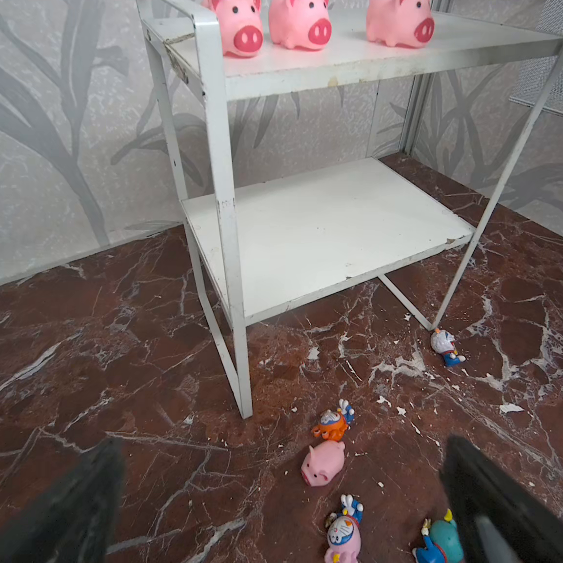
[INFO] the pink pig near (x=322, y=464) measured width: 0.041 metres
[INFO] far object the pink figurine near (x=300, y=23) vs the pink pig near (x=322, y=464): the pink pig
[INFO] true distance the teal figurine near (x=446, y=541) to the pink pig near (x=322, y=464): 0.119 metres
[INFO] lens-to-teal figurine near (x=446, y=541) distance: 0.286 metres
